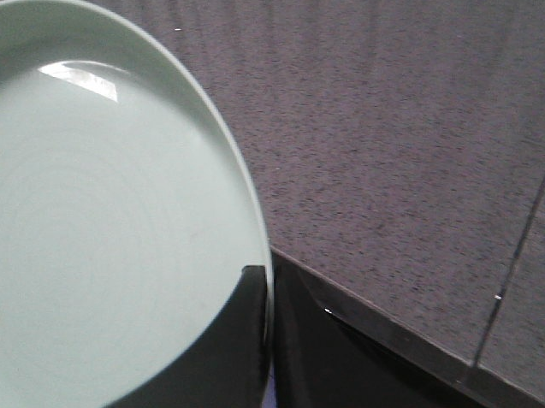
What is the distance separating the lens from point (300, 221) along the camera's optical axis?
14.30 inches

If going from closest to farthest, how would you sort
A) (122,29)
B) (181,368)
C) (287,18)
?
(181,368)
(122,29)
(287,18)

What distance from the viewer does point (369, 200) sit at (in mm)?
374

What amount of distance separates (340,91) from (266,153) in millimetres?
132

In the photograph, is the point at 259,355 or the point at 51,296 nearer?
the point at 259,355

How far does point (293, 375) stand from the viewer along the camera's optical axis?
0.069 metres

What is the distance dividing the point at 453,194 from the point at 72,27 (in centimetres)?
32.3

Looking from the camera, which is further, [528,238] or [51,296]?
[528,238]

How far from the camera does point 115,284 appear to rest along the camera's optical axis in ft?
0.504

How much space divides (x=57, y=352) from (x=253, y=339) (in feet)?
0.355

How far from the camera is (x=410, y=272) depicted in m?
0.325

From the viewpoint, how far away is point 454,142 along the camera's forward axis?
41.5 cm

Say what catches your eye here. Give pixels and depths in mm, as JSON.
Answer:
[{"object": "plate", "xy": [110, 213], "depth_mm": 155}]

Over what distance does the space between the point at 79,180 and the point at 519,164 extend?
378 mm

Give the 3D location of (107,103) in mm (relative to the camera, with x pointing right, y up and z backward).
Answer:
(-62, 38, -158)

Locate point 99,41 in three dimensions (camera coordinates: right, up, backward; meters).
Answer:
(-0.064, 0.060, -0.156)

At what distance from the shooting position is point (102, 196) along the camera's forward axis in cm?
15.6

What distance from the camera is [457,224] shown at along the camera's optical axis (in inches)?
13.82
